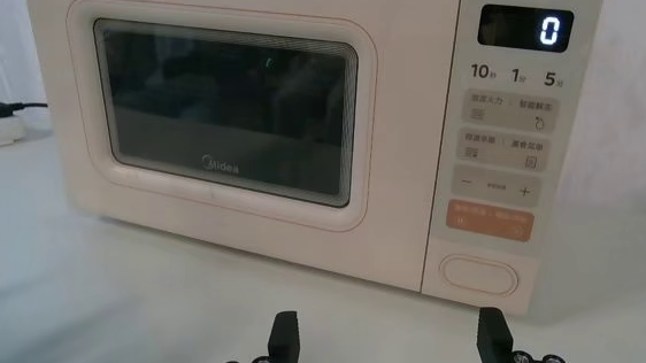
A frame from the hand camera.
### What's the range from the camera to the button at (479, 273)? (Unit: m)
0.331 meters

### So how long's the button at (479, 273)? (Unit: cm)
5.5 centimeters

